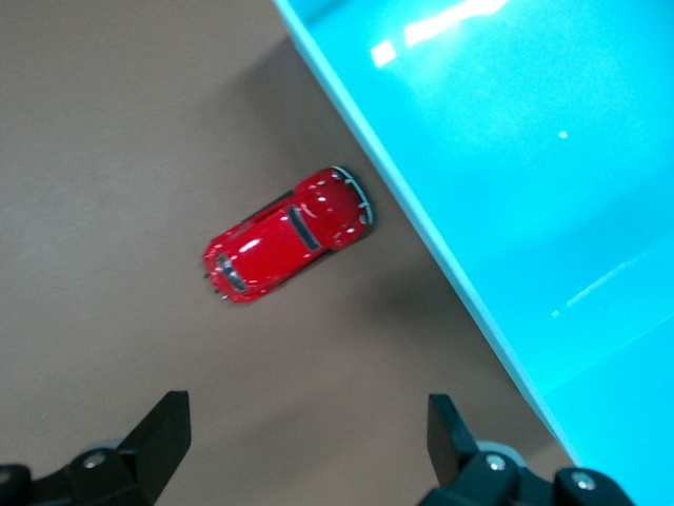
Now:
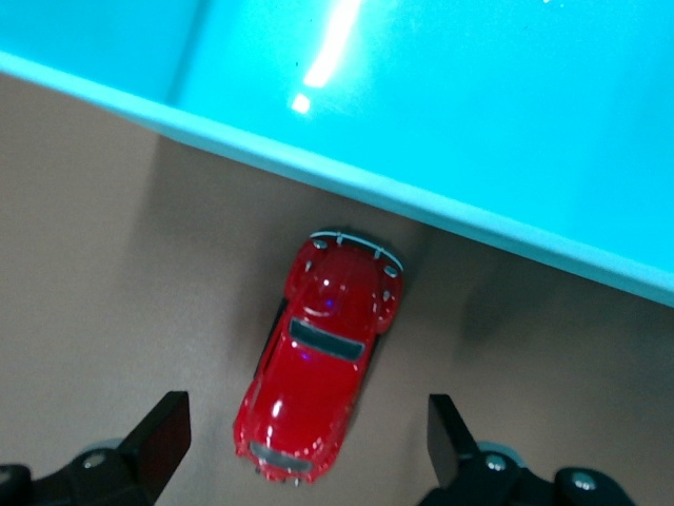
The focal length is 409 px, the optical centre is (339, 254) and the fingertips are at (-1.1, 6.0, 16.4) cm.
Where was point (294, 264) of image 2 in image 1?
[313, 175]
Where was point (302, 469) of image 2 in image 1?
[237, 289]
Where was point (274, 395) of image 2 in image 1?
[253, 238]
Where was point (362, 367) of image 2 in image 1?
[310, 258]
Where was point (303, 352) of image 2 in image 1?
[286, 226]
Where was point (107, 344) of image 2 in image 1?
[165, 138]
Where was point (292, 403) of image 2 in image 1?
[260, 249]
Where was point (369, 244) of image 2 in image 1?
[362, 196]
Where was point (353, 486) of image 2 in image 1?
[252, 324]
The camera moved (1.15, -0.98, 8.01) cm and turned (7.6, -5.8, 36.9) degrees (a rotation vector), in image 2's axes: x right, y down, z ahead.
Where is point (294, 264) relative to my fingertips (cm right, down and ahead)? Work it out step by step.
In image 1: (313, 175)
Lens distortion: small
With the camera's turn undone = (313, 175) rotated by (-7.6, 5.8, -36.9) degrees = (327, 245)
Parallax in x = 327 − 294 = 33 px
Pixels from centre = 327 − 339 = -12 px
Depth = (focal length × move right − pixels from centre × move ahead) ÷ parallax = (409 × 1.15 − (-12) × 8.01) ÷ 33 = (470.35 − (-96.12)) ÷ 33 = 566.47 ÷ 33 = 17.2 cm
Right of the camera = (x − centre x) × depth ÷ focal length = (294 − 339) × 17.2 ÷ 409 = -1.9 cm
Down from the camera = (y − centre y) × depth ÷ focal length = (264 − 254) × 17.2 ÷ 409 = 0.4 cm
Offset = (right, down, depth) − fingertips = (-1.9, 0.4, 17.2) − (-1.1, 6.0, 16.4) = (-0.8, -5.6, 0.8) cm
Between the fingers? no
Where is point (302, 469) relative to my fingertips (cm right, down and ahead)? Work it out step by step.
In image 1: (237, 289)
Lens distortion: small
With the camera's turn undone = (237, 289) rotated by (-7.6, 5.8, -36.9) degrees = (334, 383)
Parallax in y = 383 − 469 = -86 px
Pixels from centre = 383 − 254 = 129 px
Depth = (focal length × move down − pixels from centre × move ahead) ÷ parallax = (409 × (-0.98) − 129 × 8.01) ÷ (-86) = (-400.82 − 1033.29) ÷ (-86) = -1434.11 ÷ (-86) = 16.7 cm
Right of the camera = (x − centre x) × depth ÷ focal length = (302 − 339) × 16.7 ÷ 409 = -1.5 cm
Down from the camera = (y − centre y) × depth ÷ focal length = (469 − 254) × 16.7 ÷ 409 = 8.8 cm
Offset = (right, down, depth) − fingertips = (-1.5, 8.8, 16.7) − (-1.1, 6.0, 16.4) = (-0.4, 2.8, 0.3) cm
Between the fingers? no
